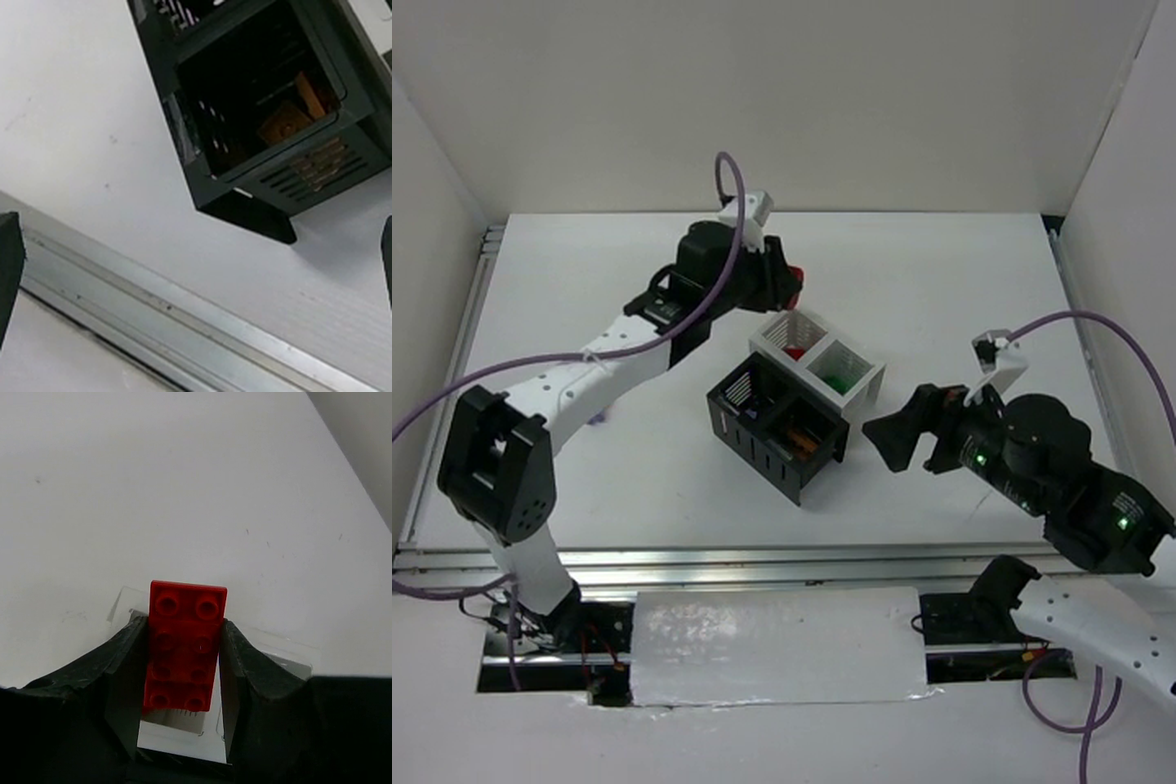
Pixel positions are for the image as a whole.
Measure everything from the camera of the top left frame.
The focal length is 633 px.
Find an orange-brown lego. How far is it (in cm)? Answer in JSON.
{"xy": [288, 114], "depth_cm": 42.4}
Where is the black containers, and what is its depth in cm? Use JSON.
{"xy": [235, 26], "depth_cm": 34.6}
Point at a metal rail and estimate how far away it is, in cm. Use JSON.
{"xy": [179, 323], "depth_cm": 46.7}
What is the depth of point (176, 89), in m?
0.354
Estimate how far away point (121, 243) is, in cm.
50.6
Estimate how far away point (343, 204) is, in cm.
42.7
